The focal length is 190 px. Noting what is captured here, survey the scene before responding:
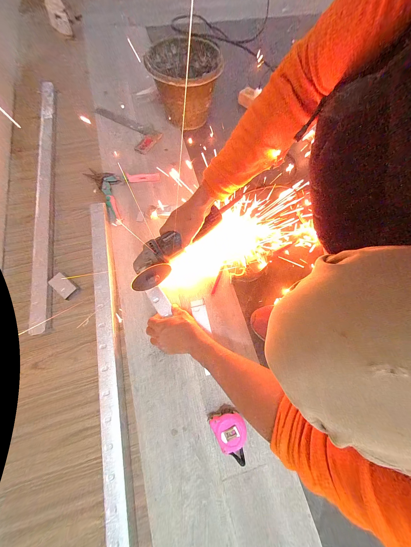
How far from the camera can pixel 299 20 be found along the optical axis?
1028mm

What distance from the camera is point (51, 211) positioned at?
0.568 metres

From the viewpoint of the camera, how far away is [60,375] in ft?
1.447

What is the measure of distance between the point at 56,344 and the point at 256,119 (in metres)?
0.633

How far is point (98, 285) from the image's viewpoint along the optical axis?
0.475 metres

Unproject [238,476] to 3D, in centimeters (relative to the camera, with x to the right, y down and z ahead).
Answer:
(6.9, 42.1, 39.2)

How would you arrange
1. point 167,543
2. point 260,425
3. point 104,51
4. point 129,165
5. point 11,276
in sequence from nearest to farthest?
point 260,425 → point 167,543 → point 11,276 → point 129,165 → point 104,51

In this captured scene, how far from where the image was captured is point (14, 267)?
1.700 feet

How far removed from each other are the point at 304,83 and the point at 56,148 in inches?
30.89

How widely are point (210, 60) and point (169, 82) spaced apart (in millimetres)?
241

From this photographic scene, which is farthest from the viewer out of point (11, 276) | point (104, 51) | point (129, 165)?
point (104, 51)

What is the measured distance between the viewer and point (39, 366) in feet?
1.458

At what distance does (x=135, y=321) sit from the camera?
1.578 feet

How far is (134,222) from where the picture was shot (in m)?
0.575

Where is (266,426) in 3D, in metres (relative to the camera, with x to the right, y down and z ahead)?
(0.080, 0.203, 0.250)

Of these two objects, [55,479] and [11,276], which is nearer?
[55,479]

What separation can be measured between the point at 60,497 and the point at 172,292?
1.501 ft

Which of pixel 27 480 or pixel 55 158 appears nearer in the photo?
pixel 27 480

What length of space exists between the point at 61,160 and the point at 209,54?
2.050 feet

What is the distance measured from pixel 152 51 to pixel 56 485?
3.915 feet

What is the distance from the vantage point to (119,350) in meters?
0.442

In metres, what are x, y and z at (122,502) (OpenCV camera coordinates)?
(-0.149, 0.415, 0.343)
